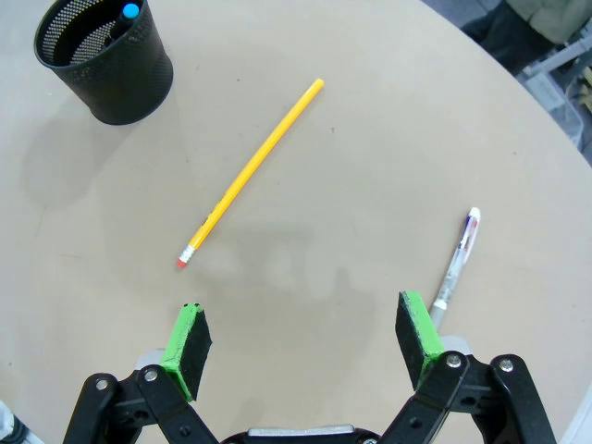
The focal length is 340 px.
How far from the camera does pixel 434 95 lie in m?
0.279

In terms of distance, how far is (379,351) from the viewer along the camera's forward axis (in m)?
0.251

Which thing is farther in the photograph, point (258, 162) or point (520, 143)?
point (520, 143)

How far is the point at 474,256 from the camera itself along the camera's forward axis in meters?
0.270

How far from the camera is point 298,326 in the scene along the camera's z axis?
24.4 centimetres

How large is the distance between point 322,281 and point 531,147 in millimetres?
271

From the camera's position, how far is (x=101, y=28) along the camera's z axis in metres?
0.198

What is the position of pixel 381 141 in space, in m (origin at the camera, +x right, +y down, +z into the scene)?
(0.070, -0.073, 0.266)

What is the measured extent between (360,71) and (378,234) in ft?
0.471

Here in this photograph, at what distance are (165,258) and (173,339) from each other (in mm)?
140

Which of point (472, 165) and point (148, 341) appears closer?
point (148, 341)

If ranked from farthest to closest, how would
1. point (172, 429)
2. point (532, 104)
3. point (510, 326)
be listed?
point (532, 104)
point (510, 326)
point (172, 429)

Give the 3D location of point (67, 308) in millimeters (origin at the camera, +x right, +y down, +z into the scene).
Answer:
(-182, 62, 219)

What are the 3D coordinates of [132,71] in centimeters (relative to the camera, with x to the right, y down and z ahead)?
(-10.7, -10.3, 18.3)

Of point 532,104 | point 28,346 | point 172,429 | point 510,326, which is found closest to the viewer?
point 172,429

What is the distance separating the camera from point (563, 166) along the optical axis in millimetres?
300

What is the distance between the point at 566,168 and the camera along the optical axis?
30.0 cm

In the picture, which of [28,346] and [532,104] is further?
[532,104]

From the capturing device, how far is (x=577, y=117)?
126.3 centimetres

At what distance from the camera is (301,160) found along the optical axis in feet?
0.837

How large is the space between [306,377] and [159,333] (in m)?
0.117

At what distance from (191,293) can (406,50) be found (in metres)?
0.289

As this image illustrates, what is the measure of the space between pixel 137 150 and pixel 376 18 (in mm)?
254
